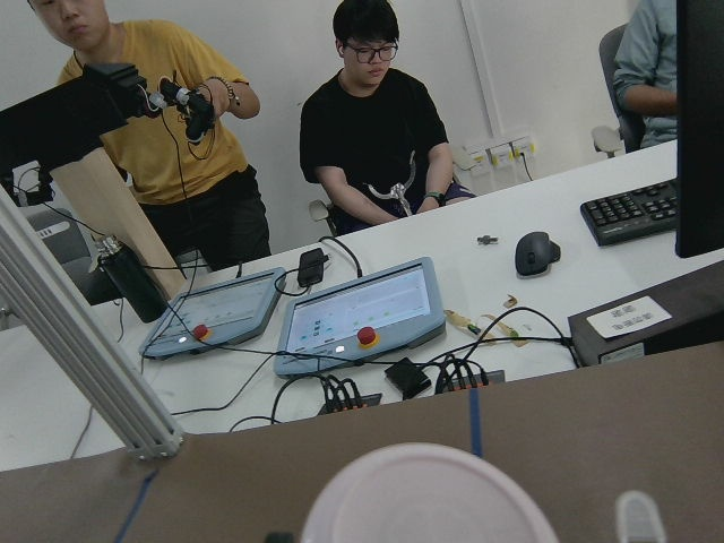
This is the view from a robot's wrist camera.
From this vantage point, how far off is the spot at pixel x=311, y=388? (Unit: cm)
83.5 centimeters
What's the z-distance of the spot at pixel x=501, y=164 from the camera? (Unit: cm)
235.3 centimeters
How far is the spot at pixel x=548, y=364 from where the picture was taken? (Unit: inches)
27.7 inches
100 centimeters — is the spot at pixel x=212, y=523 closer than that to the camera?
yes
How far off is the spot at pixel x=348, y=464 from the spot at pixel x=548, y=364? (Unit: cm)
31.5 centimeters
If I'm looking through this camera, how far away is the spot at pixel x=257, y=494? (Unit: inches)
22.0 inches
